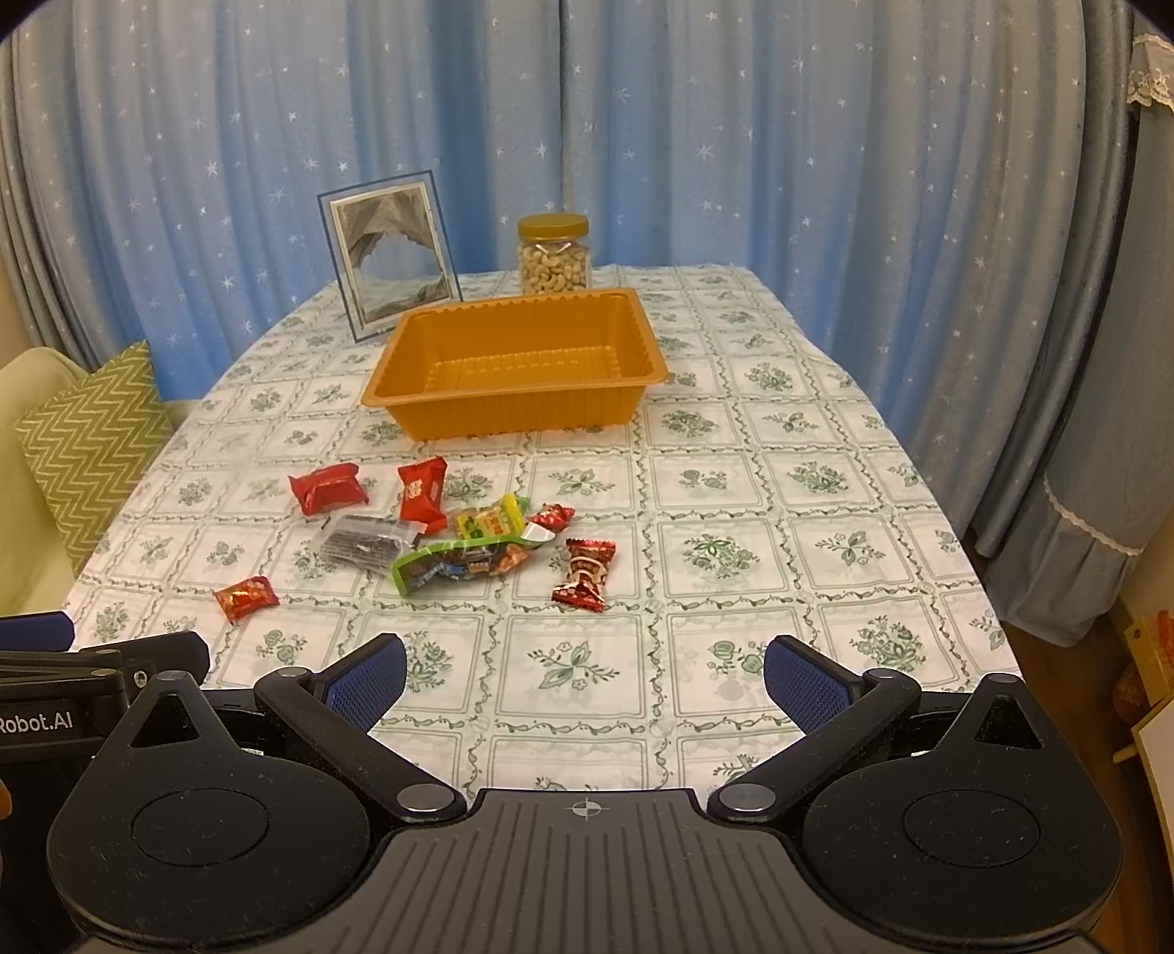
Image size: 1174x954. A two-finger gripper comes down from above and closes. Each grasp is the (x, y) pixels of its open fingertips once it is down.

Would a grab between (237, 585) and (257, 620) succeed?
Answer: Yes

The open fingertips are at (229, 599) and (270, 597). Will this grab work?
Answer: No

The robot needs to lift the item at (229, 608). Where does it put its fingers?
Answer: [[227, 583], [251, 632]]

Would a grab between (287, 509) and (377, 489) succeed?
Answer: Yes

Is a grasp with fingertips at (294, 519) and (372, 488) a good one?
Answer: Yes

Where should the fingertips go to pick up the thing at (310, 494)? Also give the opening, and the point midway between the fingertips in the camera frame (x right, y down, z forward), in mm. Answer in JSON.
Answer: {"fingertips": [[287, 512], [376, 484]], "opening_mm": 84, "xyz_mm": [-218, -8, 435]}

